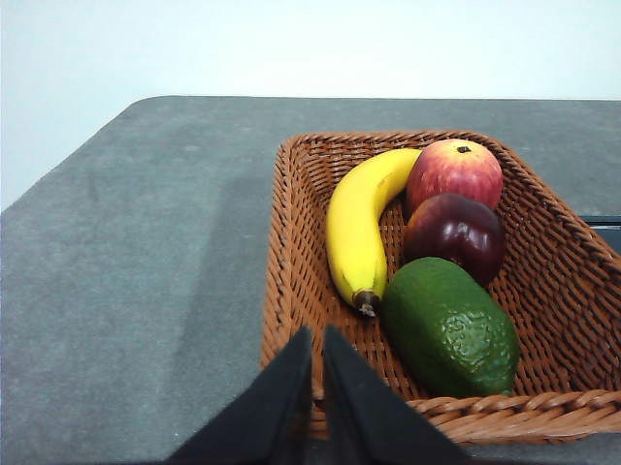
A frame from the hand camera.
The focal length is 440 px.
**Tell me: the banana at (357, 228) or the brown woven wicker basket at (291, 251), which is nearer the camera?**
It looks like the brown woven wicker basket is nearer.

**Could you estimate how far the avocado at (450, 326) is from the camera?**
It's 21.7 cm away.

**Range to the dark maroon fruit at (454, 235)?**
The camera is 27.7 cm from the dark maroon fruit at (454, 235).

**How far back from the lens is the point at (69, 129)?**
Depth: 74.6 cm.

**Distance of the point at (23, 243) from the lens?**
Close to 36.7 cm.

